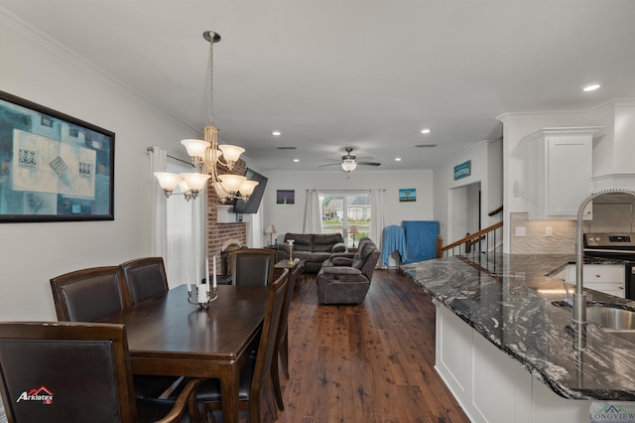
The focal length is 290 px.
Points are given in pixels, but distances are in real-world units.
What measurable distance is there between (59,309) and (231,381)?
1.12 m

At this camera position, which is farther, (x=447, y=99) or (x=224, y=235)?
(x=224, y=235)

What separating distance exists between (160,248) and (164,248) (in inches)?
2.6

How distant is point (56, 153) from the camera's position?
2006 millimetres

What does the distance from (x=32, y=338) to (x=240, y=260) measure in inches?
77.4

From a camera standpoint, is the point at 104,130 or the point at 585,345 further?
the point at 104,130

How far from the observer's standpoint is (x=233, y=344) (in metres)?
1.40

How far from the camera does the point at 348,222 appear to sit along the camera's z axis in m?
7.66

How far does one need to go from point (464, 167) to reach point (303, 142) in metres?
2.97

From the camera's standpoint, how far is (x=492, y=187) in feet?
14.4

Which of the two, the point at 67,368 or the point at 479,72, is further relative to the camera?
the point at 479,72

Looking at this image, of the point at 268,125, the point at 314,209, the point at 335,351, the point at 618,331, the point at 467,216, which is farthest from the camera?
the point at 314,209

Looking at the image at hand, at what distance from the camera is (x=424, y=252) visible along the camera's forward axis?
269 inches

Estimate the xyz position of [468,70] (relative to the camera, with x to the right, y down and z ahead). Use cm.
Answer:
(123, -114, 234)

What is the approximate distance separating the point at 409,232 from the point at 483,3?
18.9ft

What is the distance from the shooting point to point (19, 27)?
177 cm

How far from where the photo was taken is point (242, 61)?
7.18ft

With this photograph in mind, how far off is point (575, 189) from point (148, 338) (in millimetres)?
4030

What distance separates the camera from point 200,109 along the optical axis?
3.21 metres

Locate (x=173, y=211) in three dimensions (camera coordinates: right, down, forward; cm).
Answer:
(-176, -1, 352)

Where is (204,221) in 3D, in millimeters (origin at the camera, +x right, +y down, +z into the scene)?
(-1593, 147, 4078)

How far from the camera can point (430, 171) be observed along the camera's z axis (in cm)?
749

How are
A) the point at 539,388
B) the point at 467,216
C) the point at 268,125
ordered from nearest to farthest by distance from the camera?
the point at 539,388
the point at 268,125
the point at 467,216
